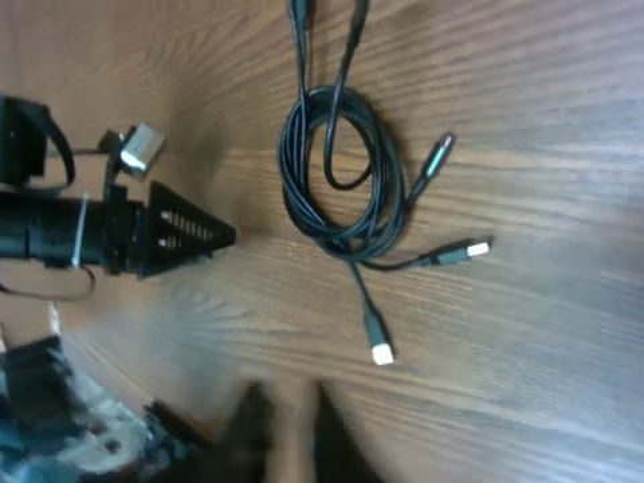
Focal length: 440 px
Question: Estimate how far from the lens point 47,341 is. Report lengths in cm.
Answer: 99.0 cm

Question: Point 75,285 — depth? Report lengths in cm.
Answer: 79.1 cm

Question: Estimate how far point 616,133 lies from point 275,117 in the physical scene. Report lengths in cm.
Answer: 25.1 cm

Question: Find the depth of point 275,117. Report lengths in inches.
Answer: 15.1 in

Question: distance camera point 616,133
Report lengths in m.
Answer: 0.230 m

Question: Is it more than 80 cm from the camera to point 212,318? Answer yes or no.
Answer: No

